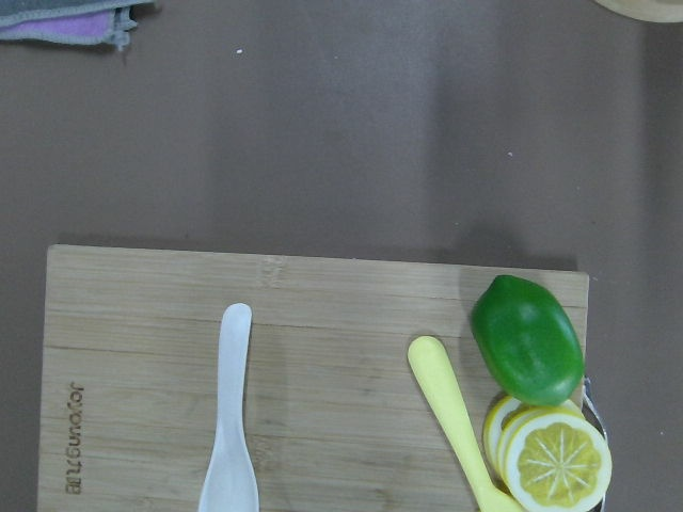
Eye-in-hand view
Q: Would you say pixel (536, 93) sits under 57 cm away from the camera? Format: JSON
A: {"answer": true}
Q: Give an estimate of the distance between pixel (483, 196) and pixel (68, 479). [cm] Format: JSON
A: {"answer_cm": 31.0}
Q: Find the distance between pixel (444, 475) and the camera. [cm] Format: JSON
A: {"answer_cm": 28.9}
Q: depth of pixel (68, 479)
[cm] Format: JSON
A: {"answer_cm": 30.4}
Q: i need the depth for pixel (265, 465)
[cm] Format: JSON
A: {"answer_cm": 29.7}
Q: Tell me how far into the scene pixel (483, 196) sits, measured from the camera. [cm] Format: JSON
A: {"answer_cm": 30.4}
